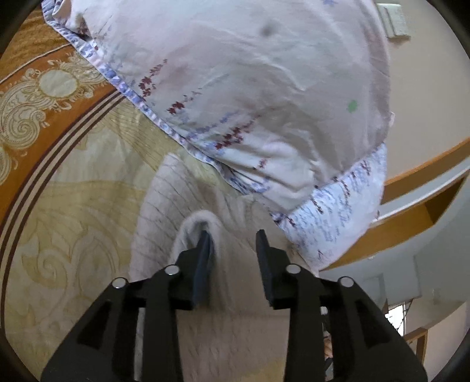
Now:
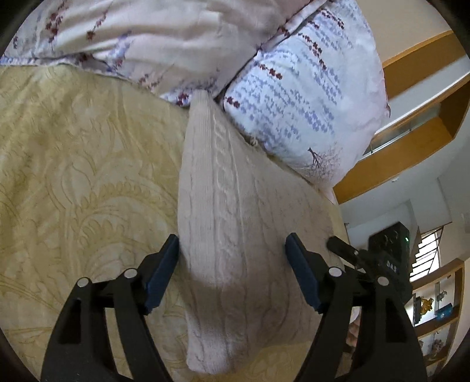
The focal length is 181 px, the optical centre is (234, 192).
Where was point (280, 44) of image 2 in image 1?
[329, 186]
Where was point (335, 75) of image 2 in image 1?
[350, 209]
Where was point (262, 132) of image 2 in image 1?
[299, 241]
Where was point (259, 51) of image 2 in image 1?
[315, 189]
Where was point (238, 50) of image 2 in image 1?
[308, 193]
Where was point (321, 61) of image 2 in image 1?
[346, 201]
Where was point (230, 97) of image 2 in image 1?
[291, 219]
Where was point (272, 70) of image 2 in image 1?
[319, 207]
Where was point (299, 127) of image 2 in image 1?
[318, 240]
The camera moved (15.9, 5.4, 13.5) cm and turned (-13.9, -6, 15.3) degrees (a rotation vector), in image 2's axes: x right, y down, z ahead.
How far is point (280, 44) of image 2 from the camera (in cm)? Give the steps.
In image 1: (329, 186)
Lens distortion: too large to triangulate
Estimated depth ≈ 18.1 cm
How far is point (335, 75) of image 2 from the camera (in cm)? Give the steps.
In image 1: (350, 209)
Lens distortion: too large to triangulate
Estimated depth ≈ 20.6 cm
